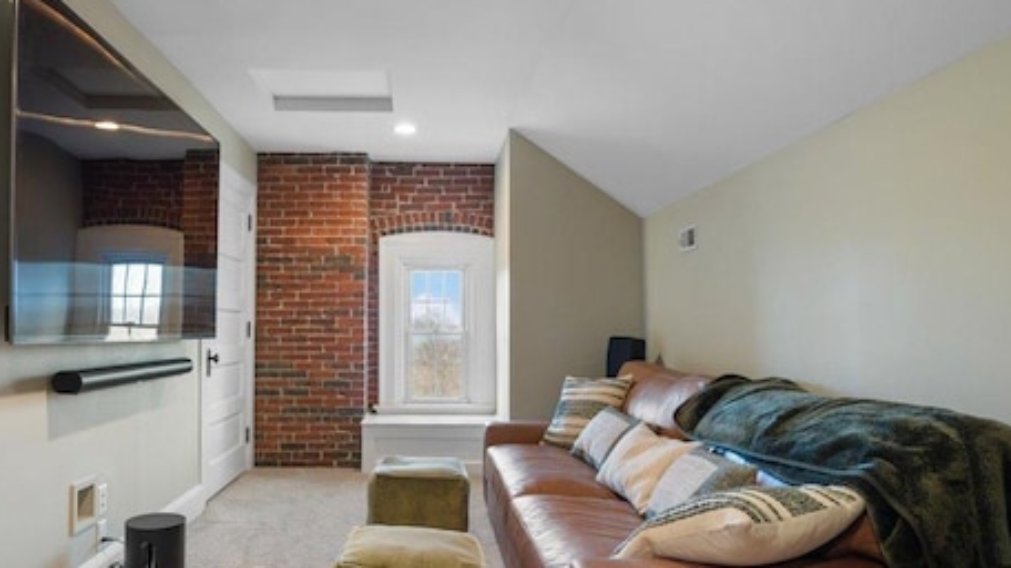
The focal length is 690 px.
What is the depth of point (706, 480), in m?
2.205
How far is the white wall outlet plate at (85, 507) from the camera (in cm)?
268.4
